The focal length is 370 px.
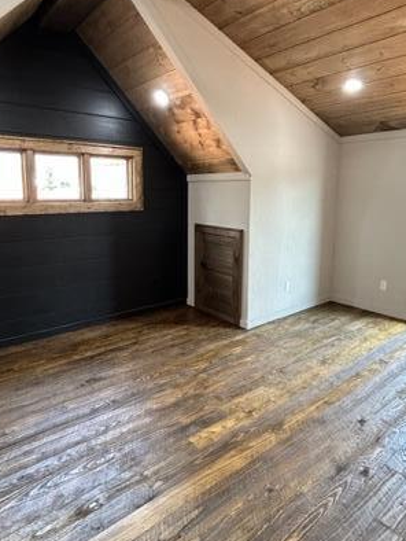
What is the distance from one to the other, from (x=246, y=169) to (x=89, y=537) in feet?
9.84

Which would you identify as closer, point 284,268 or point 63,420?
point 63,420

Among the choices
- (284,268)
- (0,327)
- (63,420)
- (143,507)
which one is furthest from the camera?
(284,268)

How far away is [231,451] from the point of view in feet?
7.17

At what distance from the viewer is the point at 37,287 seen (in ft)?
11.7

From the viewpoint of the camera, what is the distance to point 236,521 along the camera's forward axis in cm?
176

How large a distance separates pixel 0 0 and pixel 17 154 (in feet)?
5.54

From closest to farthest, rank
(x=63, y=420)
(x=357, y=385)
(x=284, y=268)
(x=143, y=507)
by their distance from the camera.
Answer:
(x=143, y=507) < (x=63, y=420) < (x=357, y=385) < (x=284, y=268)

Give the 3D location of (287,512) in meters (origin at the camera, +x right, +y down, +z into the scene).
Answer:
(0.39, 1.10, 1.81)

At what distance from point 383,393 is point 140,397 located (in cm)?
176

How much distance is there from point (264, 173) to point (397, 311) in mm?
2204

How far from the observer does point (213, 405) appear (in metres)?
2.60

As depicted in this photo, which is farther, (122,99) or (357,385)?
(122,99)

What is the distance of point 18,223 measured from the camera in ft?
11.0

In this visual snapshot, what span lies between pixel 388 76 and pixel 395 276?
2181 millimetres

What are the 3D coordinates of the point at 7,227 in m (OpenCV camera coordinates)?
(-1.76, -0.40, 3.29)

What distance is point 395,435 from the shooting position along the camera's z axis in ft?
7.75

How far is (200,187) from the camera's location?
169 inches

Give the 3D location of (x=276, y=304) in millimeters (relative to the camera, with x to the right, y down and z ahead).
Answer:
(817, 353, 4211)

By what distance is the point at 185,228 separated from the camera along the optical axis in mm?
4601

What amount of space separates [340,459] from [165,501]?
992 millimetres

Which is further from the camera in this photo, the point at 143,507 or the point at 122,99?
the point at 122,99

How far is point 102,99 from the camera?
3605 mm
